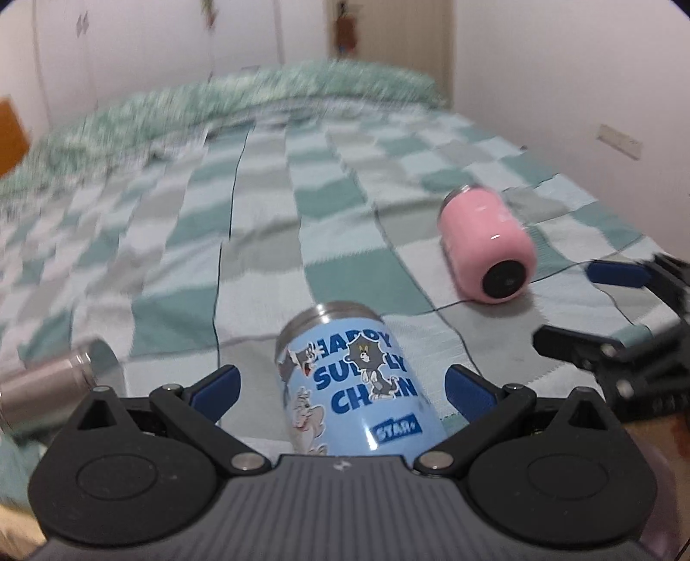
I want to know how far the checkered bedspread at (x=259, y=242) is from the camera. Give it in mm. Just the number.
381
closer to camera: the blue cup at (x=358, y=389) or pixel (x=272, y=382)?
blue cup at (x=358, y=389)
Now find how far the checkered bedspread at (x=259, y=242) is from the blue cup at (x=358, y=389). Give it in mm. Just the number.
277
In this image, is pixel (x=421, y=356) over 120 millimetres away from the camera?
Yes
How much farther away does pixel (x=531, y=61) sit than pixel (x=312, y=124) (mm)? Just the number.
450
